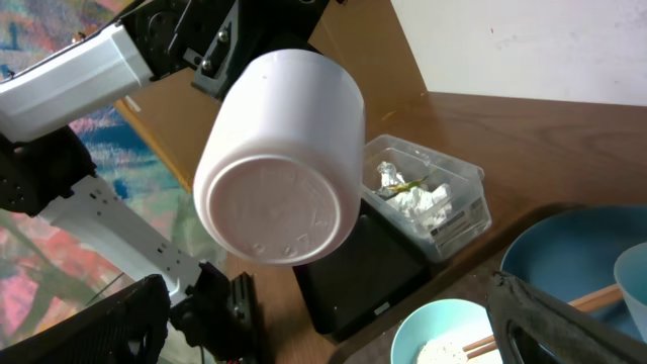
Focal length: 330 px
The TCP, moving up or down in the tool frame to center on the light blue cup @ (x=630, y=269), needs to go 10.6 cm down.
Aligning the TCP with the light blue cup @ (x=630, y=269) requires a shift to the right.
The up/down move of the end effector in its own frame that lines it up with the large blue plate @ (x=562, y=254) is 16.0 cm down.
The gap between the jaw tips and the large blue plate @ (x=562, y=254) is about 39.5 cm.
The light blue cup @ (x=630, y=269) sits 26.7 cm from the camera.
